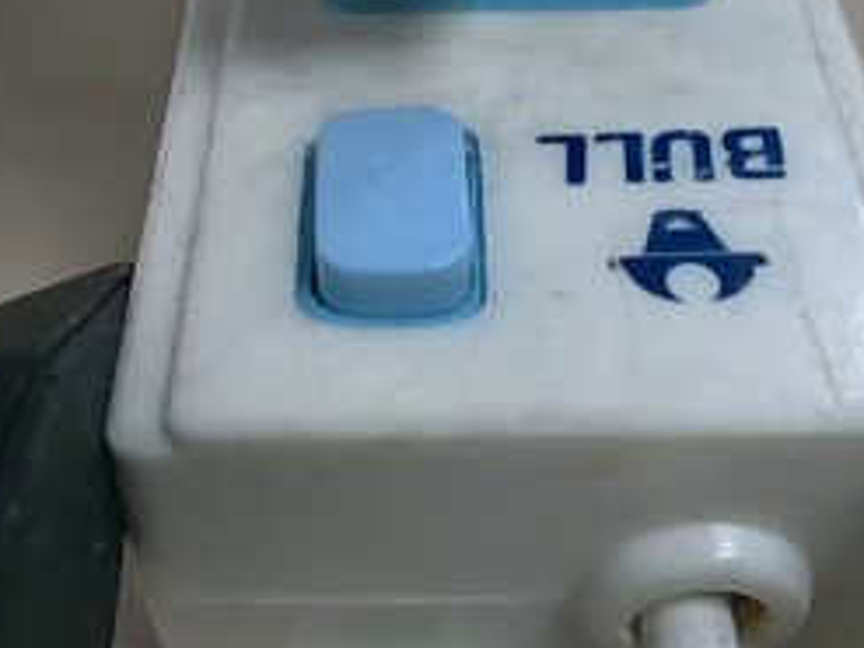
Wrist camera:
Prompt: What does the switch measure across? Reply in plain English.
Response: Somewhere near 1.2 centimeters.

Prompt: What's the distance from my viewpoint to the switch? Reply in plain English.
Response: 9.2 centimeters.

